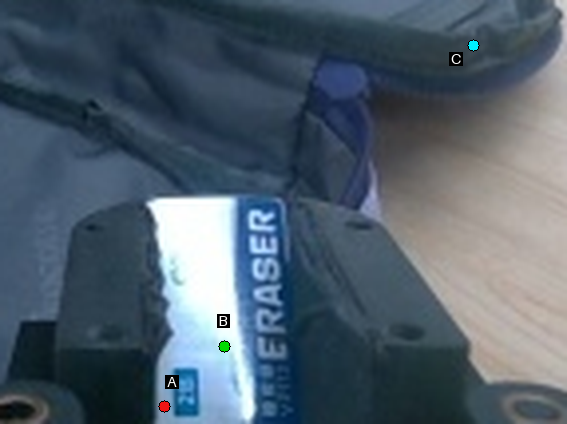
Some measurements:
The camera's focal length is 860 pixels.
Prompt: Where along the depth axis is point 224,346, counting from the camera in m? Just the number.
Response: 0.097

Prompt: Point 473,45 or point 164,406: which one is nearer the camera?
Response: point 164,406

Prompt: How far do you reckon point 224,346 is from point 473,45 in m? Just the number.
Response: 0.139

